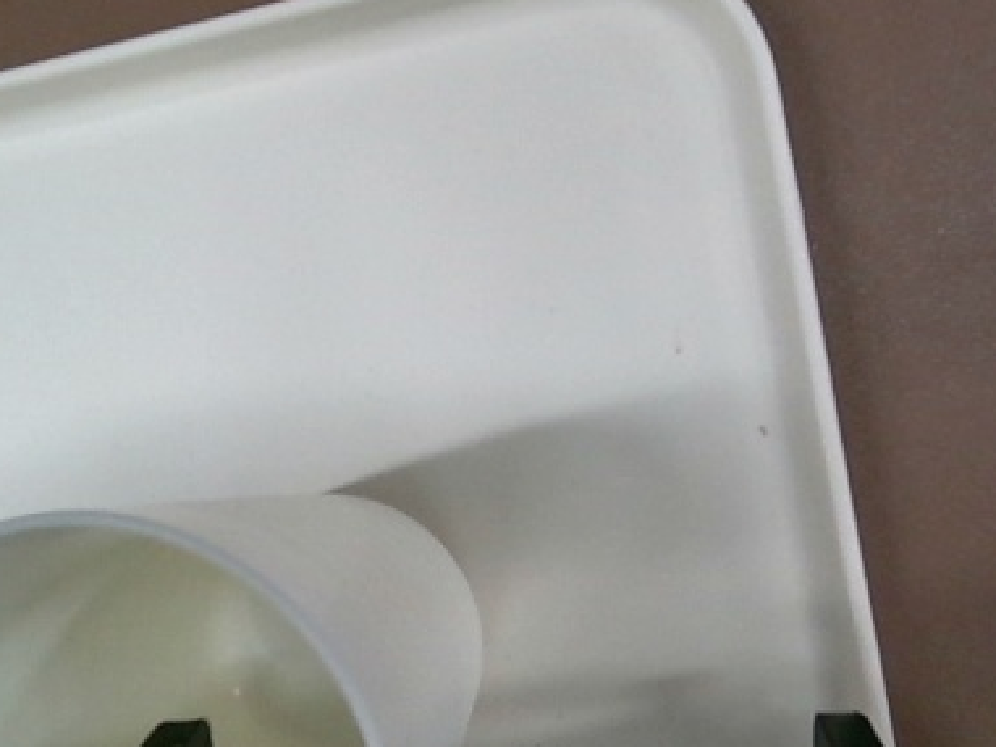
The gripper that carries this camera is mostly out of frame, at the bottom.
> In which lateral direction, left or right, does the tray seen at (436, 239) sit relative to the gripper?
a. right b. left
b
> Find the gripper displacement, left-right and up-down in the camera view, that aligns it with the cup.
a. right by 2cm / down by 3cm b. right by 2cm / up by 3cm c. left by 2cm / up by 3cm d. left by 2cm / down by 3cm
c
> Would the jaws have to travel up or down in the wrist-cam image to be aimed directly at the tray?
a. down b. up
b
